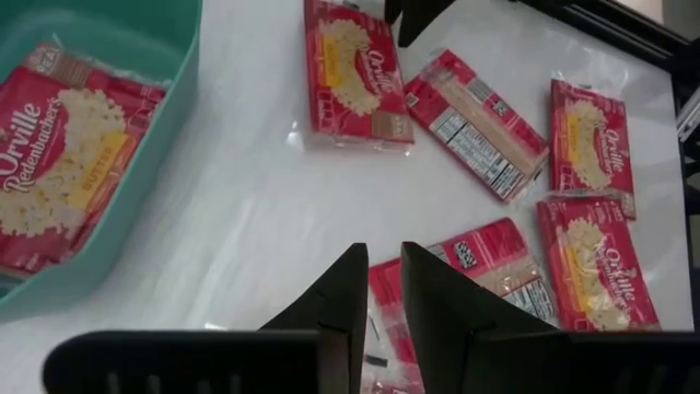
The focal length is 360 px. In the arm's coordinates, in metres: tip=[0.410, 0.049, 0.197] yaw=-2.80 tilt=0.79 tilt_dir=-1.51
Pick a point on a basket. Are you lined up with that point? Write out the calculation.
Basket: at (92, 255)
Spot straight below the gripper: (301, 316)
Error right in the image ≈ -0.132 m
Error up in the image ≈ 0.025 m
Image right, in the arm's axes = (cos(yaw), sin(yaw)) = (cos(-2.80), sin(-2.80)) = (-0.942, -0.335)
Image up, in the arm's axes = (-sin(yaw), cos(yaw)) = (0.335, -0.942)
Move = error right × image right + error up × image up = -0.132 × (-0.942, -0.335) + 0.025 × (0.335, -0.942) = (0.133, 0.021) m
Target = tip + move = (0.410, 0.049) + (0.133, 0.021) = (0.543, 0.070) m
Length of the move = √(0.133² + 0.021²) = 0.135 m
Lined up (within 0.02 m)? 0.135 ≥ 0.02, so no
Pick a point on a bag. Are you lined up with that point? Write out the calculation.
Bag: at (55, 164)
Spot straight below the gripper: (301, 316)
Error right in the image ≈ -0.186 m
Error up in the image ≈ 0.097 m
Image right, in the arm's axes = (cos(yaw), sin(yaw)) = (cos(-2.80), sin(-2.80)) = (-0.942, -0.335)
Image up, in the arm's axes = (-sin(yaw), cos(yaw)) = (0.335, -0.942)
Move = error right × image right + error up × image up = -0.186 × (-0.942, -0.335) + 0.097 × (0.335, -0.942) = (0.208, -0.029) m
Target = tip + move = (0.410, 0.049) + (0.208, -0.029) = (0.618, 0.020) m
Length of the move = √(0.208² + (-0.029)²) = 0.210 m
Lined up (within 0.02 m)? 0.210 ≥ 0.02, so no
